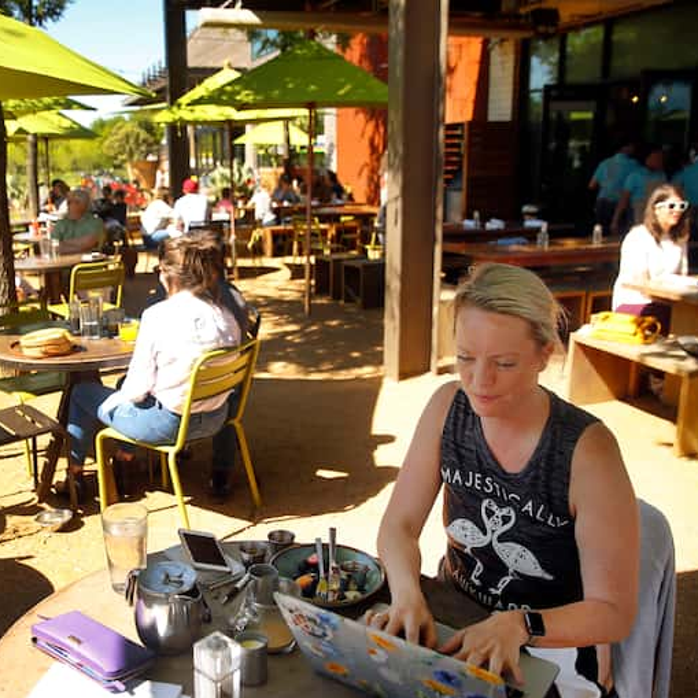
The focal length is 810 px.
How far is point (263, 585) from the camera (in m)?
1.687
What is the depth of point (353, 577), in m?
1.802
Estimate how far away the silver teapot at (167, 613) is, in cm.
156.9
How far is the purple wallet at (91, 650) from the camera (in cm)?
153.9
